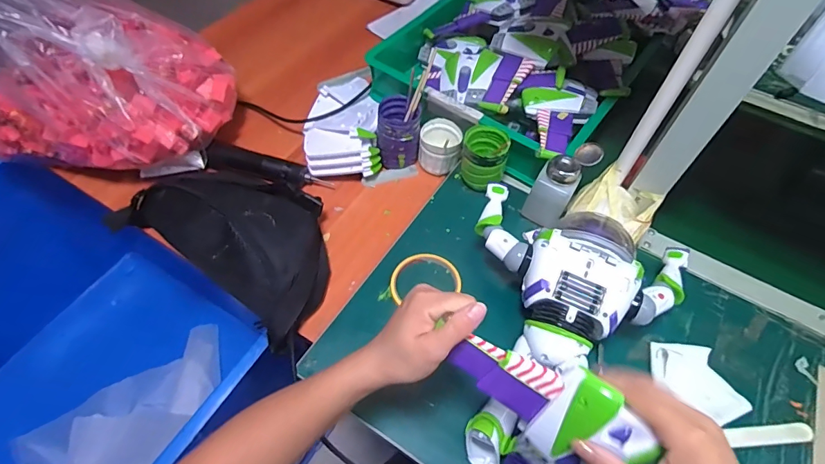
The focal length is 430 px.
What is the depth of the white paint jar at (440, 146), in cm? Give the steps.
Endpoints: (440, 117), (440, 176)
Actual size ~ 9.1 cm
Size in the image = 176 - 117 = 59 px
Depth = focal length * actual size / size in the image = 430 * 9.1 / 59 = 66.3 cm
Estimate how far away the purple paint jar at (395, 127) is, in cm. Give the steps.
Endpoints: (398, 95), (398, 169)
Actual size ~ 11.4 cm
Size in the image = 169 - 95 = 74 px
Depth = focal length * actual size / size in the image = 430 * 11.4 / 74 = 66.2 cm
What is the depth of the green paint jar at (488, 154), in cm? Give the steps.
Endpoints: (482, 124), (482, 191)
Actual size ~ 9.7 cm
Size in the image = 191 - 124 = 67 px
Depth = focal length * actual size / size in the image = 430 * 9.7 / 67 = 62.3 cm
